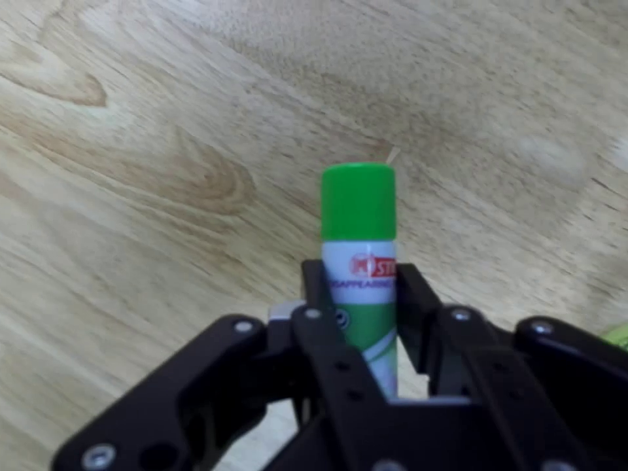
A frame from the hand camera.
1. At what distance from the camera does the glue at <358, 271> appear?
About 157 millimeters
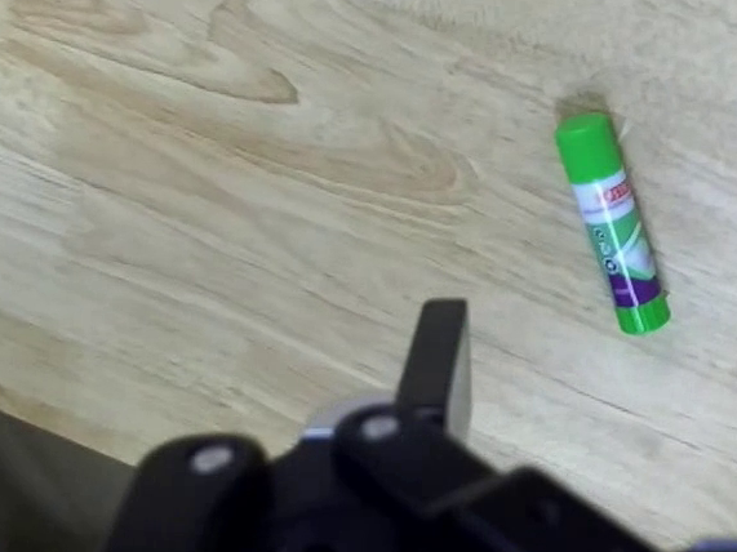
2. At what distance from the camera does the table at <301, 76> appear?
About 459 millimeters
